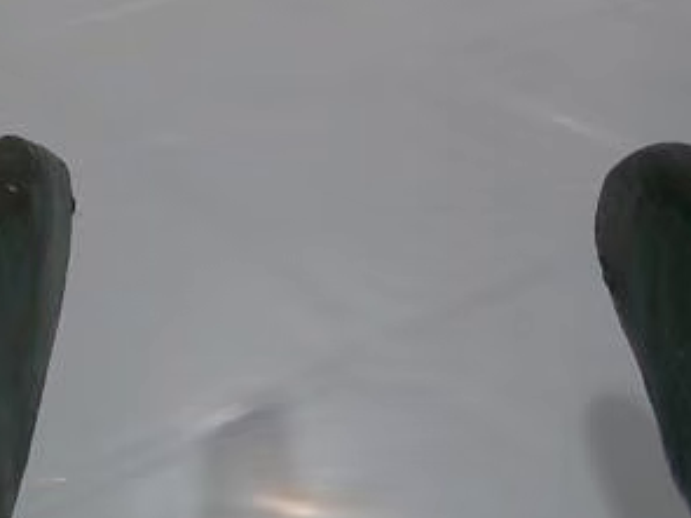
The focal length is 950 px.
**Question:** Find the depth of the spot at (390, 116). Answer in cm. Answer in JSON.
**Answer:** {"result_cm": 31.7}

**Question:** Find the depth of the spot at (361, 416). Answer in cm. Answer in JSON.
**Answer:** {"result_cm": 20.4}

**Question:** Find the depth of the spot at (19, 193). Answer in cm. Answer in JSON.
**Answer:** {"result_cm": 8.3}

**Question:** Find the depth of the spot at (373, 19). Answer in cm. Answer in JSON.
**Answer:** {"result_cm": 38.9}

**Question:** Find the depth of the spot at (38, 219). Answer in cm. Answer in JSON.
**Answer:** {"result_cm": 8.6}

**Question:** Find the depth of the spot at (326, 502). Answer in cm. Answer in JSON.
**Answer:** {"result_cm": 18.7}

